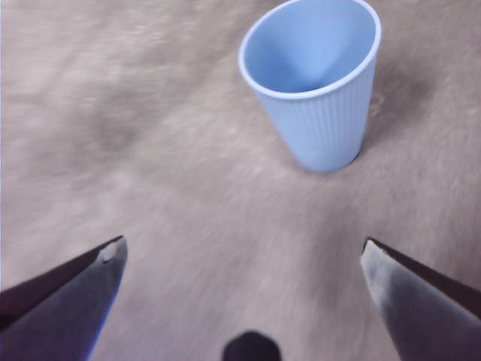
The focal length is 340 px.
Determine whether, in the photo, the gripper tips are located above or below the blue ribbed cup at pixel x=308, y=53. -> In the photo, the gripper tips are below the blue ribbed cup at pixel x=308, y=53.
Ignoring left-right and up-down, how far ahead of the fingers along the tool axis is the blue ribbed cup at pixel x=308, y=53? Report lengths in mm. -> 147 mm.
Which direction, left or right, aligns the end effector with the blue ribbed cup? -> Pretty sure it's right.
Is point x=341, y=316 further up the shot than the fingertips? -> No.
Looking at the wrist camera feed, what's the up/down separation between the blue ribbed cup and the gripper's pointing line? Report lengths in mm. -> Just 69 mm up.
